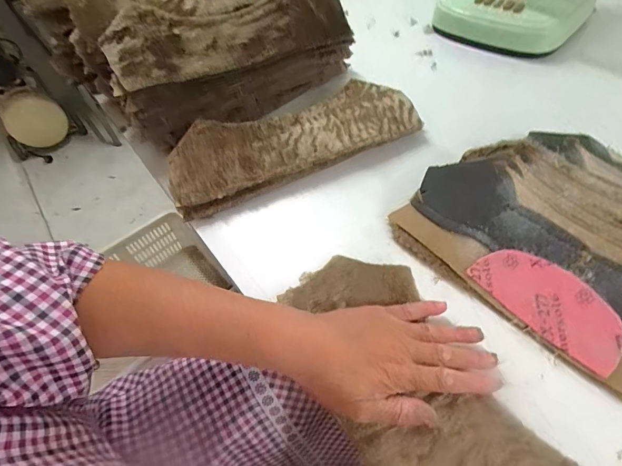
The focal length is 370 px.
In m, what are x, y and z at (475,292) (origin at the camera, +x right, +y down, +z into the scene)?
(0.165, 0.060, 0.359)

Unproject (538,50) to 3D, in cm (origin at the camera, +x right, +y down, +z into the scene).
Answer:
(41.1, -33.0, 64.2)

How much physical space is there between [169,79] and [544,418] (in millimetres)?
547

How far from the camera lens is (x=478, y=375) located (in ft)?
0.972

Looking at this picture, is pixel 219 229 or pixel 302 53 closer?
pixel 219 229

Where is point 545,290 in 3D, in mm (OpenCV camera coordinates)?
(217, 53, 330)

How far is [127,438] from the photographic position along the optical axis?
35.9 centimetres

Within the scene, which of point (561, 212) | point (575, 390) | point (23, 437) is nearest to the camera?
point (23, 437)

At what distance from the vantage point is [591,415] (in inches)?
11.40

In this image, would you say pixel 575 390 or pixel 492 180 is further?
pixel 492 180

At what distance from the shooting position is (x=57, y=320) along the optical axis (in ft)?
0.839

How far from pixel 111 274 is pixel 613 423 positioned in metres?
0.424

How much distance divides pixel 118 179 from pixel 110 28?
1.249 metres

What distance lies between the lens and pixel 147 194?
1540 mm

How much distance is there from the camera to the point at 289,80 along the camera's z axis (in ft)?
1.873

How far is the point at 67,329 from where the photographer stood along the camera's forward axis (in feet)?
0.843

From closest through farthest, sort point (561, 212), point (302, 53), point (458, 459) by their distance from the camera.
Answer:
point (458, 459)
point (561, 212)
point (302, 53)

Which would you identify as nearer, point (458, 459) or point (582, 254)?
point (458, 459)

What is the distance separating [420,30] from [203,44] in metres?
0.459

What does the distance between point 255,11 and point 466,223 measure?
0.452 metres

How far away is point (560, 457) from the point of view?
0.262 metres

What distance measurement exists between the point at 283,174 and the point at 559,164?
31.2 cm

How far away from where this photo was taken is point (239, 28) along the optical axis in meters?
0.541
